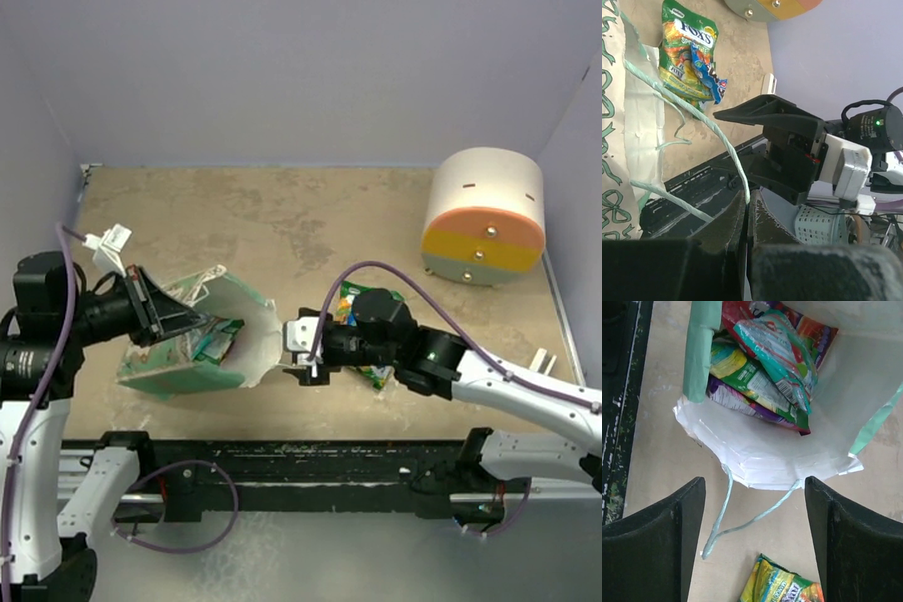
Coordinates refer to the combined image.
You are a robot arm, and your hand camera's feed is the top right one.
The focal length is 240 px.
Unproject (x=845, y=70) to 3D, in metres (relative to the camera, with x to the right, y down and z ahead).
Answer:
(0.301, -0.258, 0.772)

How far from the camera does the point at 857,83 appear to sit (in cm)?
76.5

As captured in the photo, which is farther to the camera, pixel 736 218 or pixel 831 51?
pixel 831 51

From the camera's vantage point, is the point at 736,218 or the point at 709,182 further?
the point at 709,182

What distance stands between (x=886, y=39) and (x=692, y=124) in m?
0.604

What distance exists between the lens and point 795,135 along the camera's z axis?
0.972 ft

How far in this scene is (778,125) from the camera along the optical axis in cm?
26.7

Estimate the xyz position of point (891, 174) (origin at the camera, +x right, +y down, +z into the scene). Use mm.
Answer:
(282, 48, 479)

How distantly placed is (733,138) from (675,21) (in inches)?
12.53

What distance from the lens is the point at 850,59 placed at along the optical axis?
0.756 meters

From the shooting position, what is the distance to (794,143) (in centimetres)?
29.7

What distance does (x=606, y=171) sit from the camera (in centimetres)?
14.1

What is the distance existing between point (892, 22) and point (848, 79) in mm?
190

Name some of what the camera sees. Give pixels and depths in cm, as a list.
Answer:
- packet (688, 52): 44.2 cm

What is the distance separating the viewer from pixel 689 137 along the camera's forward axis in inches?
21.02

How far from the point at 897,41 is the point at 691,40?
1.922 feet

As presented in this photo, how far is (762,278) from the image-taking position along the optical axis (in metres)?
0.030

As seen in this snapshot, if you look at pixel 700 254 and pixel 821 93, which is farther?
pixel 821 93
